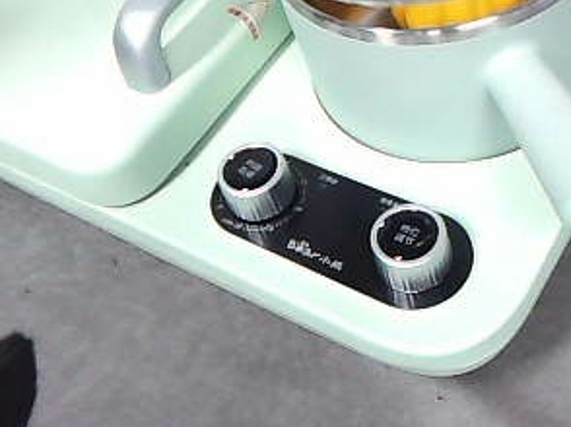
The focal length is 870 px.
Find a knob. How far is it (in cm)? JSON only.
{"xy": [408, 235], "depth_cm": 37.0}
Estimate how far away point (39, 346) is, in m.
0.455
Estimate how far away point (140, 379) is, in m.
0.432
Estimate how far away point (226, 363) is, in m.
0.428
